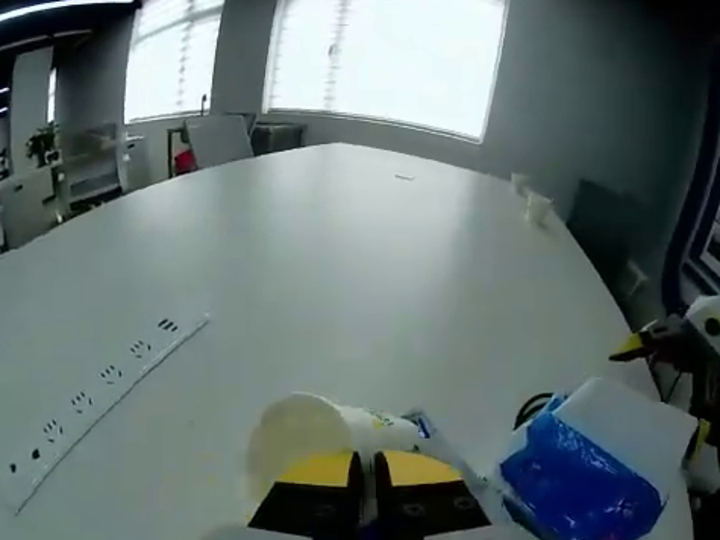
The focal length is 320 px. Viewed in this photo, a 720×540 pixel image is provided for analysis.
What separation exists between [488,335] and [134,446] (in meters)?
0.373

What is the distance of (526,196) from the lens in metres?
1.189

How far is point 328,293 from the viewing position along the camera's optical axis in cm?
38.4

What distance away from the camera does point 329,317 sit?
345mm

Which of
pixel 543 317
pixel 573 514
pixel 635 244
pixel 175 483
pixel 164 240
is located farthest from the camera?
pixel 635 244

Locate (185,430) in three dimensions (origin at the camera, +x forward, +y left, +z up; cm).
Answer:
(19.8, 13.6, -11.8)

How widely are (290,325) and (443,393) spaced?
16.8 cm

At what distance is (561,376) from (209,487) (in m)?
0.357

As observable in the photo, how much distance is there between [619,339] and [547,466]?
13.99 inches

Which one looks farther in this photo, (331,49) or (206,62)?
(206,62)

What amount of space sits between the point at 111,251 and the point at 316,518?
1.816ft

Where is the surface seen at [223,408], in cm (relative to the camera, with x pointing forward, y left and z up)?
(22.3, 11.1, -10.8)

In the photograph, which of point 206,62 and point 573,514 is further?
point 206,62

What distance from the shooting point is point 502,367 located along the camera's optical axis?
0.990 ft

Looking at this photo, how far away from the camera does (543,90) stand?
156.8cm

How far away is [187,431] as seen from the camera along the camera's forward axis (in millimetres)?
196

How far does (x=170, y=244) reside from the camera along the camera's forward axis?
1.492 feet

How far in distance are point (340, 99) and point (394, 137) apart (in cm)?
53.7

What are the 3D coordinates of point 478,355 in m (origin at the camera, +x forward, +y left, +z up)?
(0.315, -0.125, -0.089)

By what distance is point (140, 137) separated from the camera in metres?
2.481

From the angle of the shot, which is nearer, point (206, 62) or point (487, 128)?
point (487, 128)

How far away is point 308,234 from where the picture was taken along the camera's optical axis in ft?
1.744

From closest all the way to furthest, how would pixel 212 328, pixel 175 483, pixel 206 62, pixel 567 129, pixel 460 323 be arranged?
pixel 175 483, pixel 212 328, pixel 460 323, pixel 567 129, pixel 206 62
